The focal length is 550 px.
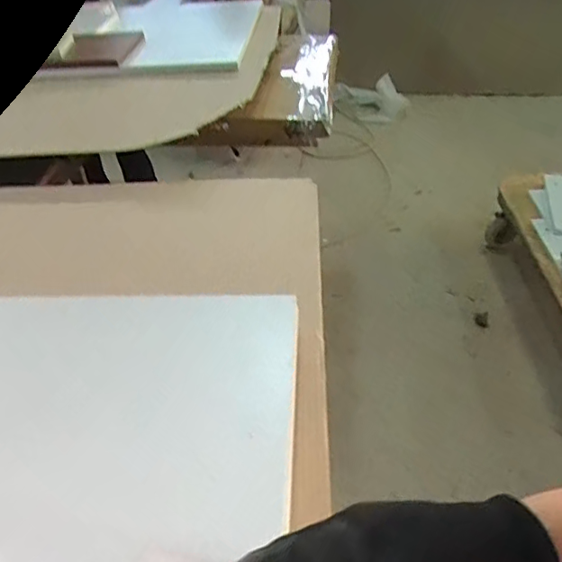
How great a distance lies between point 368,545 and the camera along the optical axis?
283mm

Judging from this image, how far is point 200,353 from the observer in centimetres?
64.5

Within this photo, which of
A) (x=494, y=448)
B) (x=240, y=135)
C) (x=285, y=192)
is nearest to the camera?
(x=285, y=192)

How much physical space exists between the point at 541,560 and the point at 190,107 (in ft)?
3.941

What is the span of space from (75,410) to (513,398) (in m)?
1.217

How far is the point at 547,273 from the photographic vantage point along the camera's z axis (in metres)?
1.639

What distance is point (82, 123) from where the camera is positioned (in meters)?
1.305

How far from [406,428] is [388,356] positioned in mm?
231

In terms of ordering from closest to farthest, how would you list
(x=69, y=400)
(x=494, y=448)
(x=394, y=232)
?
1. (x=69, y=400)
2. (x=494, y=448)
3. (x=394, y=232)

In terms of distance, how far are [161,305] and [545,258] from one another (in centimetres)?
141.3

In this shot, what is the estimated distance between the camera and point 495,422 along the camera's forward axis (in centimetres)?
145.8

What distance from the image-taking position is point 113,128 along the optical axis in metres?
1.324

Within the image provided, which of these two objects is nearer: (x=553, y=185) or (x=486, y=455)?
(x=486, y=455)

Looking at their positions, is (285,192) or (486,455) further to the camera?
(486,455)

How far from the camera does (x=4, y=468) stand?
0.601 metres

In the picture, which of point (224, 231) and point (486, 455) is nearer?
point (224, 231)

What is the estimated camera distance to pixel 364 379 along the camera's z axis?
1.590 metres

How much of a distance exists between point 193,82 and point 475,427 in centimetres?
113.6

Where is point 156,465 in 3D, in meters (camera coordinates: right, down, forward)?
(-0.149, 0.219, 0.652)

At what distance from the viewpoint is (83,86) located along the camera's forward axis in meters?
1.262

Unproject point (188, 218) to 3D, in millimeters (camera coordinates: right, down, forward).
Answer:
(-157, -106, 927)

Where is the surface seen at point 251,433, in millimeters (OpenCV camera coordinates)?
(-35, 181, 648)

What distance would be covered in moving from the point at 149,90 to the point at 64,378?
84.5 centimetres
